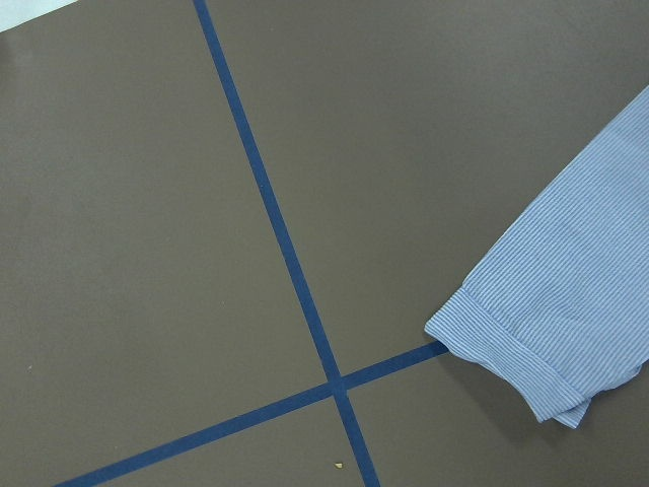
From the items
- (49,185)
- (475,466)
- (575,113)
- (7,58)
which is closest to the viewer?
(475,466)

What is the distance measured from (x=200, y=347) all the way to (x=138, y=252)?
92 mm

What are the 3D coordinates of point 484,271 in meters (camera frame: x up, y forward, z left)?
(-0.018, 0.347, -0.117)

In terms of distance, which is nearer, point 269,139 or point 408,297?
point 408,297

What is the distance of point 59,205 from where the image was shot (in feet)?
1.283

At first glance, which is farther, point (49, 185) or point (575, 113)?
point (49, 185)

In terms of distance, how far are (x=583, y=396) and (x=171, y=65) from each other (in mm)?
410

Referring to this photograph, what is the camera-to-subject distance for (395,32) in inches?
15.60

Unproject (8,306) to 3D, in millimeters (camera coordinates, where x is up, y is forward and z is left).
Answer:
(-49, 376, 253)

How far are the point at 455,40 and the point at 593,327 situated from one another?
0.815 feet

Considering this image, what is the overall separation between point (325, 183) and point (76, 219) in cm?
20.6

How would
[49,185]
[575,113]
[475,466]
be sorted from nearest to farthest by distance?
[475,466] < [575,113] < [49,185]

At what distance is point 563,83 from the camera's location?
1.226 feet

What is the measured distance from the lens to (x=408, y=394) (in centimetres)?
33.6

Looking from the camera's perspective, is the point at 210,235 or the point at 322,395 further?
the point at 210,235

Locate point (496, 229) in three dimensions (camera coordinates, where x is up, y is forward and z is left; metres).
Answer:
(0.012, 0.355, -0.129)

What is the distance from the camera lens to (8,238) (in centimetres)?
38.9

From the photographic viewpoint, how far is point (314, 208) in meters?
0.371

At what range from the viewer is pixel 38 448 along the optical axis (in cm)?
35.0

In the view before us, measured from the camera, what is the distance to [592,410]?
0.324 metres

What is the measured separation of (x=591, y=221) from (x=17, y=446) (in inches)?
18.06

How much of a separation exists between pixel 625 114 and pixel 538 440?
0.254m

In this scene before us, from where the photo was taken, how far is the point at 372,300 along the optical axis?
352 mm
